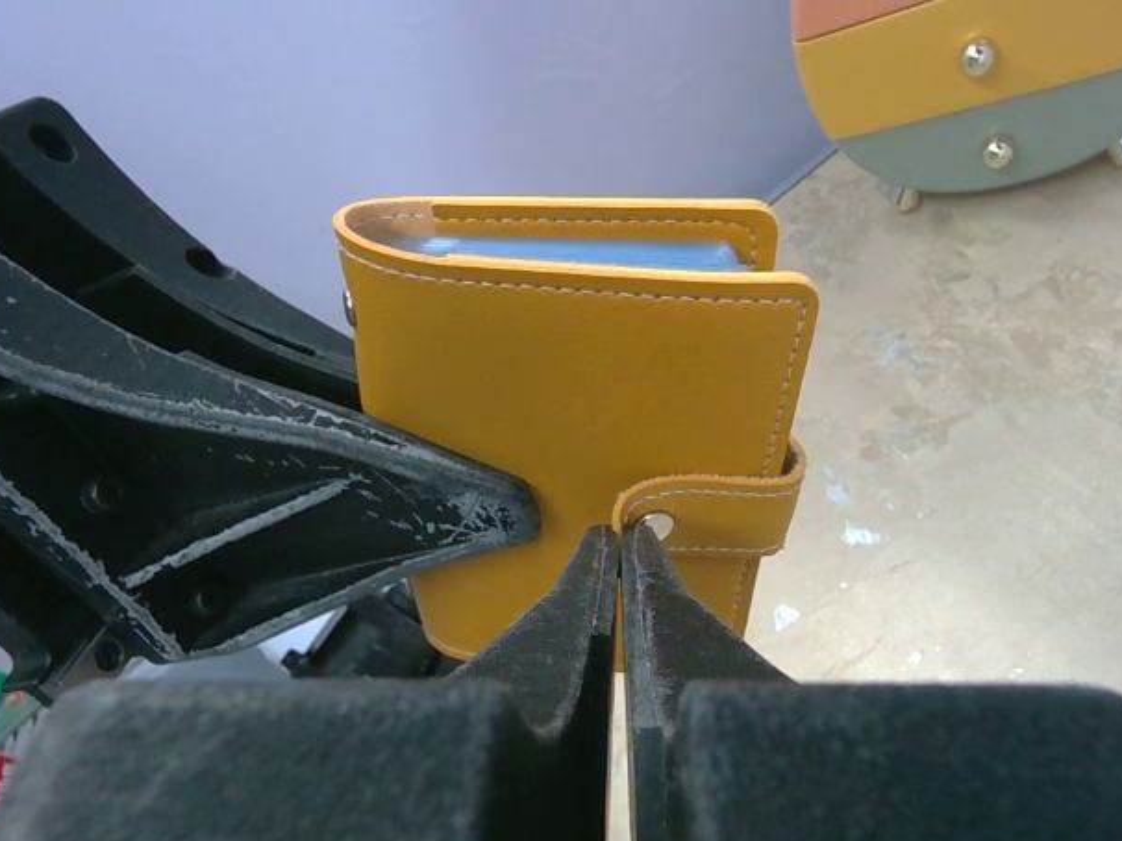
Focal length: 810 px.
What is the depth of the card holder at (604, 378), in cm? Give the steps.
Real span ≈ 7.0 cm
Opposite edges: (407, 430), (799, 393)
Span in pixels = √((799 - 407)² + (430 - 393)²) = 394 px
Distance = focal length · real span / span in pixels = 810 · 7.0 / 394 = 14.4 cm
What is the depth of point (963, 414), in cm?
52.2
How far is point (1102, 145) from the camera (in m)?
0.536
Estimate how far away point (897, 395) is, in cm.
55.4
